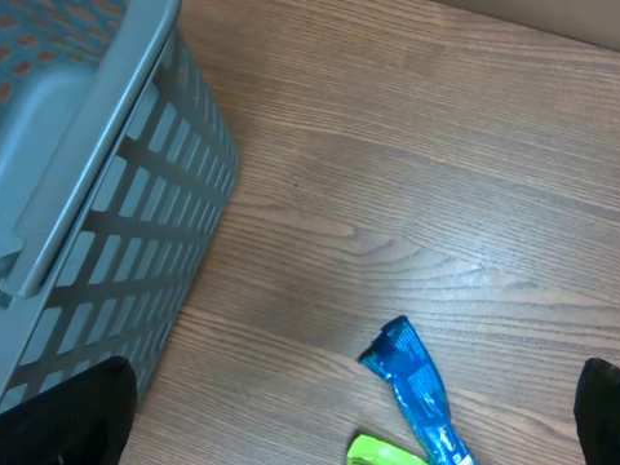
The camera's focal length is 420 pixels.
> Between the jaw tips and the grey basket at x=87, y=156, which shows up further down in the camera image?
the jaw tips
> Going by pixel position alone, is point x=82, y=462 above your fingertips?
no
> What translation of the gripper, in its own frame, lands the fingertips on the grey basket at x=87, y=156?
3.7 in to the left, 1.2 in up, 3.0 in forward
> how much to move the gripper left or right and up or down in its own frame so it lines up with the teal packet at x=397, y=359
1.7 in to the right, 7.8 in down
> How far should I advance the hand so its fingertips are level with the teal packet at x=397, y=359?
8.7 in
